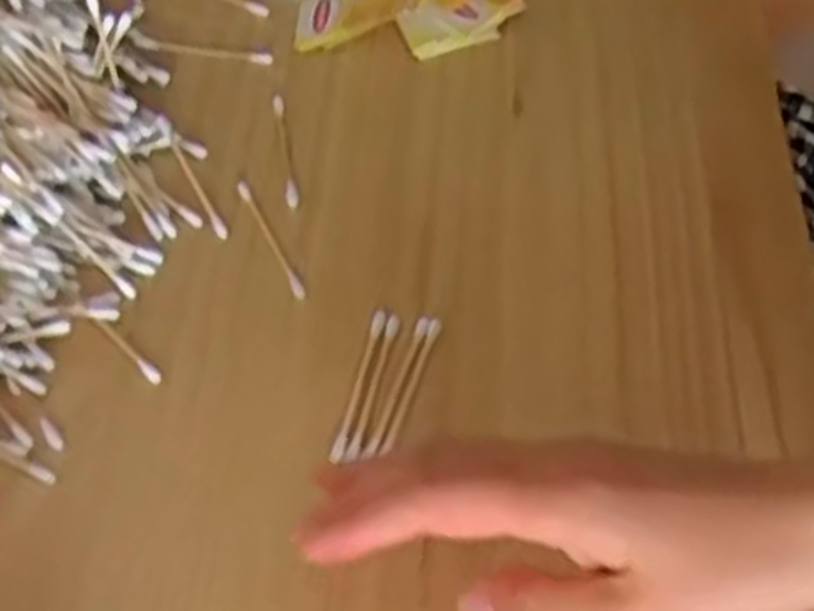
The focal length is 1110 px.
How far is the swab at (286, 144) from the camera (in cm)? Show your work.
Endpoints: (277, 93), (293, 210)
Actual size: about 5.4 cm
Size in pixels = sqrt((293 - 277)^2 + (210 - 93)^2) = 118 px
Distance from the camera = focal length * actual size / size in pixels = 1110 * 5.4 / 118 = 50.8 cm
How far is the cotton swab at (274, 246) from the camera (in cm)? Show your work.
Endpoints: (239, 180), (304, 300)
Actual size: about 5.8 cm
Size in pixels = sqrt((304 - 239)^2 + (300 - 180)^2) = 136 px
Distance from the camera = focal length * actual size / size in pixels = 1110 * 5.8 / 136 = 47.3 cm
